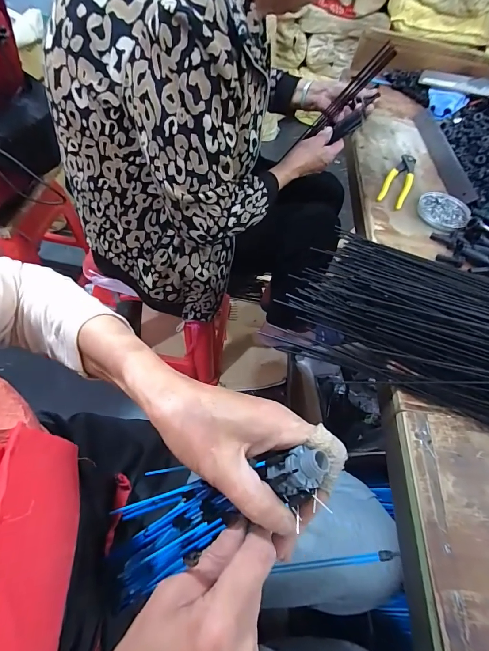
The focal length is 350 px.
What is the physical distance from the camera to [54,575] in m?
0.202

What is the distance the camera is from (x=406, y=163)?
66.0 cm

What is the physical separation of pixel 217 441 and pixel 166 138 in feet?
1.349

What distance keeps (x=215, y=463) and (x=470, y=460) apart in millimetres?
313

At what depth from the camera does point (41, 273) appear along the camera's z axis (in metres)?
0.351

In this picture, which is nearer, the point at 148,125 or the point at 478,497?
the point at 478,497

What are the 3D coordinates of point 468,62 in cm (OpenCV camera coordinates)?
(53.3, -62.8, 82.6)

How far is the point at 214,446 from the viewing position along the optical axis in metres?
0.212

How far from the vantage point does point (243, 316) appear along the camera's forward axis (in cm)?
133.3

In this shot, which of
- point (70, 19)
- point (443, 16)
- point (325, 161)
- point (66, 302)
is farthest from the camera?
point (443, 16)

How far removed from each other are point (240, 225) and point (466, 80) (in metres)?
0.709

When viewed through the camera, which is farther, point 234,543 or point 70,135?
point 70,135

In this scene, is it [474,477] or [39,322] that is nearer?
[39,322]

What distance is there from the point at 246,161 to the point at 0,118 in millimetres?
476

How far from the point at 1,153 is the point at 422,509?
2.815 feet

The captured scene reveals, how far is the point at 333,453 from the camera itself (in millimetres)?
215

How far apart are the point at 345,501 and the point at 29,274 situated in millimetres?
442

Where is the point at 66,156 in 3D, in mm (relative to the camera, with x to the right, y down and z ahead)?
(-304, -288, 592)

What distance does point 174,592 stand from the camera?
0.666 feet

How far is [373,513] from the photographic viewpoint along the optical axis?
41.1cm

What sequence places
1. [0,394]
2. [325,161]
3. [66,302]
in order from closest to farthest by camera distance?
[0,394], [66,302], [325,161]

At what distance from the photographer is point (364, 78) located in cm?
62.4

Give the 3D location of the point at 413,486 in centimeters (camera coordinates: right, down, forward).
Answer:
(17.2, 16.4, 35.3)
